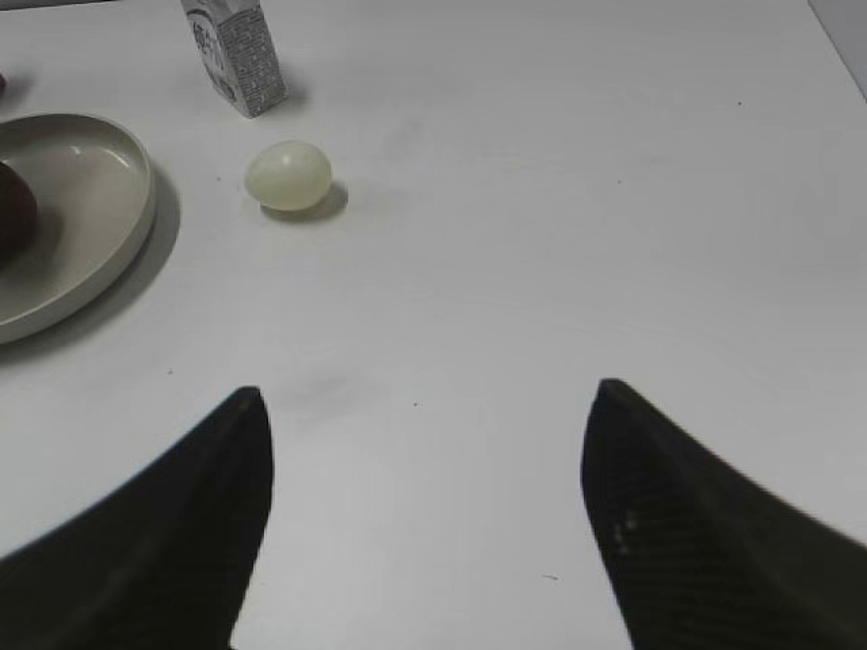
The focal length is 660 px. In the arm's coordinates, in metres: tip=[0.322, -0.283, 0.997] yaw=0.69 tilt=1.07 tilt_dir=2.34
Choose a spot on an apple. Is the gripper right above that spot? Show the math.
Apple: pixel (12, 211)
Spot straight below the gripper: (494, 643)
Offset right in the picture: about -0.278 m
Offset up in the picture: about 0.245 m
Picture right, in the arm's axes = (cos(yaw), sin(yaw)) = (cos(0.69), sin(0.69)) = (0.771, 0.637)
Picture up, in the arm's axes = (-sin(yaw), cos(yaw)) = (-0.637, 0.771)
Move = offset right * picture right + offset up * picture up = -0.278 * (0.771, 0.637) + 0.245 * (-0.637, 0.771) = (-0.370, 0.012) m
Goal = tip + move = (0.322, -0.283) + (-0.370, 0.012) = (-0.048, -0.271) m
Distance to move = sqrt((-0.370)^2 + 0.012^2) = 0.370 m
Lined up (within 0.02 m)? 0.370 >= 0.02, so no
